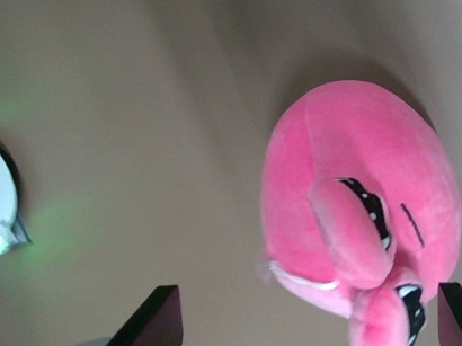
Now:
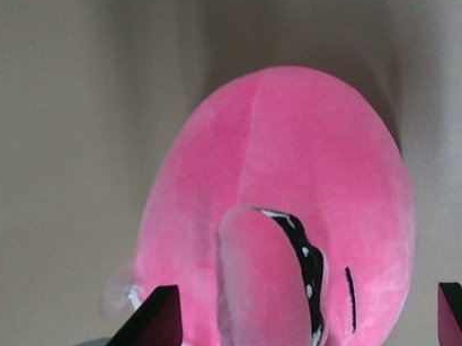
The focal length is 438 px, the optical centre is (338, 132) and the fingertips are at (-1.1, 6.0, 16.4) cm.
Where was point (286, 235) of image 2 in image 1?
[349, 187]
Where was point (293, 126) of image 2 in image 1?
[336, 124]
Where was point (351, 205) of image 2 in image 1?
[390, 162]
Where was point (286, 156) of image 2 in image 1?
[337, 144]
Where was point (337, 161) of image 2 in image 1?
[372, 137]
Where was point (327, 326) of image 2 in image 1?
[396, 240]
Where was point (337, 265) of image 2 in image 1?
[394, 203]
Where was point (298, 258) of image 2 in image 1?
[360, 199]
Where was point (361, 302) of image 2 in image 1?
[420, 224]
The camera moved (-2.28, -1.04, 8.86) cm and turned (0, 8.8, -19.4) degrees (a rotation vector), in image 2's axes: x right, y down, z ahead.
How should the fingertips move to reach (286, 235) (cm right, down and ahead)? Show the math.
Match in image 1: (349, 187)
Lens distortion: small
Corrected for the turn = (349, 187) rotated by (0, -8.8, 19.4) degrees = (263, 177)
Parallax in y = 177 - 235 = -58 px
Pixels from centre = 177 - 132 = 45 px
Depth = (focal length * move down - pixels from centre * move ahead) / parallax = (438 * (-1.04) - 45 * 8.86) / (-58) = (-455.52 - 398.7) / (-58) = -854.22 / (-58) = 14.7 cm
Right of the camera = (x - centre x) * depth / focal length = (286 - 338) * 14.7 / 438 = -1.7 cm
Down from the camera = (y - centre y) * depth / focal length = (235 - 132) * 14.7 / 438 = 3.5 cm
From the fingertips = (right, down, depth) - fingertips = (-1.7, 3.5, 14.7) - (-1.1, 6.0, 16.4) = (-0.6, -2.5, -1.7) cm
Between the fingers? no
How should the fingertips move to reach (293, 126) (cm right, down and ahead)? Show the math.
Match in image 1: (336, 124)
Lens distortion: small
Corrected for the turn = (336, 124) rotated by (0, -8.8, 19.4) degrees = (272, 112)
Parallax in x = 272 - 293 = -21 px
Pixels from centre = 272 - 338 = -66 px
Depth = (focal length * move right - pixels from centre * move ahead) / parallax = (438 * (-2.28) - (-66) * 8.86) / (-21) = (-998.64 - (-584.76)) / (-21) = -413.88 / (-21) = 19.7 cm
Right of the camera = (x - centre x) * depth / focal length = (293 - 338) * 19.7 / 438 = -2.0 cm
Down from the camera = (y - centre y) * depth / focal length = (126 - 132) * 19.7 / 438 = -0.3 cm
From the fingertips = (right, down, depth) - fingertips = (-2.0, -0.3, 19.7) - (-1.1, 6.0, 16.4) = (-0.9, -6.3, 3.3) cm
Between the fingers? no
